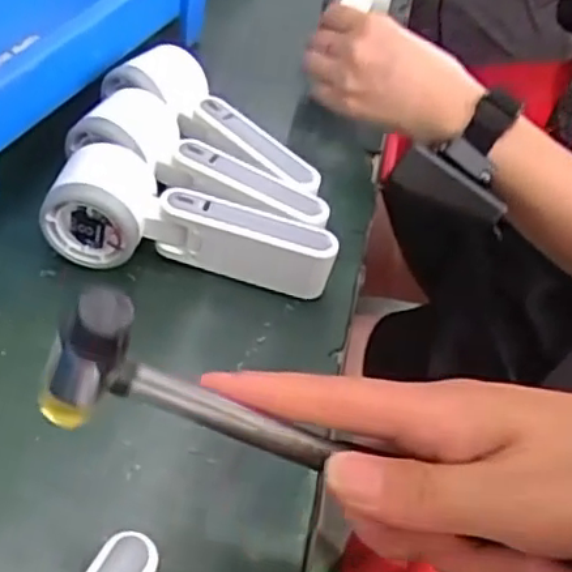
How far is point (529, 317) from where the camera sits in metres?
0.68

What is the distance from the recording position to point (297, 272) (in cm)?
44.0

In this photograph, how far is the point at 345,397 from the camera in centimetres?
28.3

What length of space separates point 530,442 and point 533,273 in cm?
41.7

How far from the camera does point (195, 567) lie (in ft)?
1.13

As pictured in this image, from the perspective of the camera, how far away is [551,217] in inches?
19.40

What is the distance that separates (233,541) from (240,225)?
169mm

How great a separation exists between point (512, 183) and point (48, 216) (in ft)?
0.92

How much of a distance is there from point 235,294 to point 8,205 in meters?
0.16

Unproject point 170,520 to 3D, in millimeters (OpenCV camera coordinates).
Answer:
(-55, 110, 360)

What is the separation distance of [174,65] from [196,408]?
308 millimetres

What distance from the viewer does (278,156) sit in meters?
0.48

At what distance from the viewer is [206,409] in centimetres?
27.7

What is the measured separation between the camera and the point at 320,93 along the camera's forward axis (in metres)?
0.55

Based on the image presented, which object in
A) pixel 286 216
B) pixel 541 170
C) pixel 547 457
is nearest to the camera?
pixel 547 457

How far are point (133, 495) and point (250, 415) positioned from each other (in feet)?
0.37

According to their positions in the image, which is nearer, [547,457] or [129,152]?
[547,457]

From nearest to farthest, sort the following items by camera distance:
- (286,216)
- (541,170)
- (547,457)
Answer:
(547,457) → (286,216) → (541,170)

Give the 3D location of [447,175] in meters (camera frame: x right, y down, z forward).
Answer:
(0.096, -0.067, 0.484)

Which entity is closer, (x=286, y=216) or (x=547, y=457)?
(x=547, y=457)

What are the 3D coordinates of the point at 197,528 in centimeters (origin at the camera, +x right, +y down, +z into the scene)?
(-4.2, 11.3, 36.0)

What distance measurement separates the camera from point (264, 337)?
43.9cm
